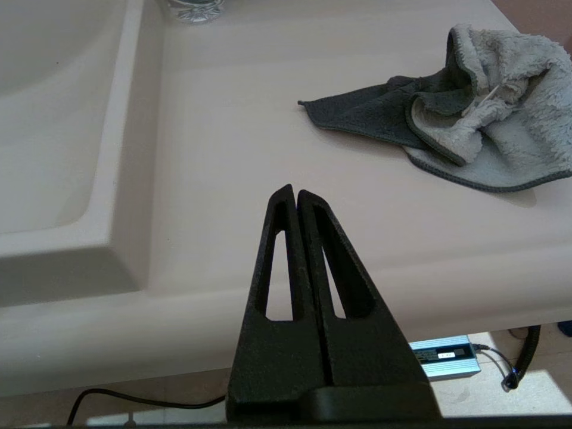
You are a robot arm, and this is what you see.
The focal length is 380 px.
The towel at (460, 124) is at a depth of 11.4 inches.
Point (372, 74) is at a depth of 14.5 inches.
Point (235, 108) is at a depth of 13.5 inches.
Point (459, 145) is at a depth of 11.2 inches.
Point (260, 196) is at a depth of 11.3 inches.
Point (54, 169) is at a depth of 13.4 inches.
